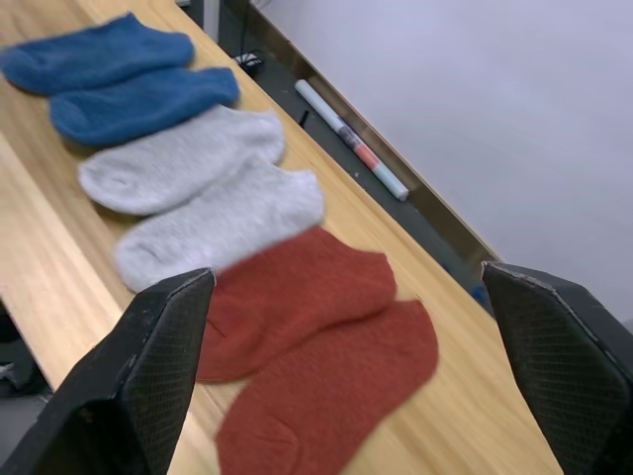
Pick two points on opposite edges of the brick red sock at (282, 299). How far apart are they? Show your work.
Real size ≈ 8.4 cm
Endpoints: (260, 254), (302, 340)
Apparent size = √((302 - 260)² + (340 - 254)²) = 96 px
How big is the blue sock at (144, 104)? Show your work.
Real size ≈ 18.8 cm
Endpoints: (54, 127), (235, 82)
Apparent size = √((235 - 54)² + (127 - 82)²) = 187 px
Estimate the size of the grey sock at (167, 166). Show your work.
Real size ≈ 20.2 cm
Endpoints: (90, 197), (280, 123)
Apparent size = √((280 - 90)² + (197 - 123)²) = 204 px
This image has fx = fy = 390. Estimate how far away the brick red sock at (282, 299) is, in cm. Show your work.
Distance from the camera = focal length × real size / apparent size = 390 × 8.4 / 96 = 34.1 cm
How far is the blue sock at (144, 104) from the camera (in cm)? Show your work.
Distance from the camera = focal length × real size / apparent size = 390 × 18.8 / 187 = 39.2 cm
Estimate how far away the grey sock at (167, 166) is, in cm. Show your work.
Distance from the camera = focal length × real size / apparent size = 390 × 20.2 / 204 = 38.6 cm
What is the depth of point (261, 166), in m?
0.396
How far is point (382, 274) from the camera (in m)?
0.365
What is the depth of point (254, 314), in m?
0.312
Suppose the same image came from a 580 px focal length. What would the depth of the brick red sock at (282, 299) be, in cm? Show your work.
Distance from the camera = focal length × real size / apparent size = 580 × 8.4 / 96 = 50.8 cm
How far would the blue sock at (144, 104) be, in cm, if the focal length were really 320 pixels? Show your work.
Distance from the camera = focal length × real size / apparent size = 320 × 18.8 / 187 = 32.2 cm
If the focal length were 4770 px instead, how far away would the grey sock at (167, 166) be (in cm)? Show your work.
Distance from the camera = focal length × real size / apparent size = 4770 × 20.2 / 204 = 472.3 cm
